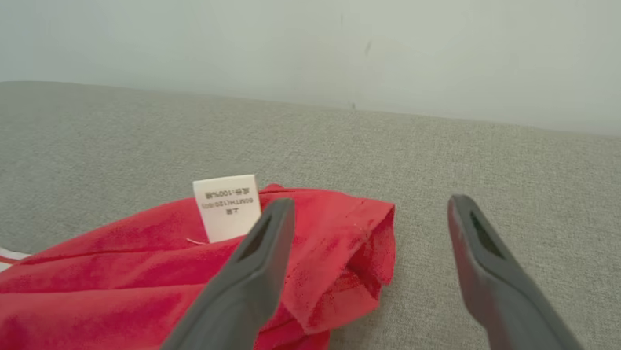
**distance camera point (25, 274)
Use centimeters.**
The depth is 19.6 cm.

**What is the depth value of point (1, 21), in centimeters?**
Roughly 73.6 cm from the viewpoint.

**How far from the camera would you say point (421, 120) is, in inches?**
I'd estimate 14.3 in.

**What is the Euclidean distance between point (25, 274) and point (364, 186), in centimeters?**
I get 18.8 cm.

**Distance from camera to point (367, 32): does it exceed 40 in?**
no

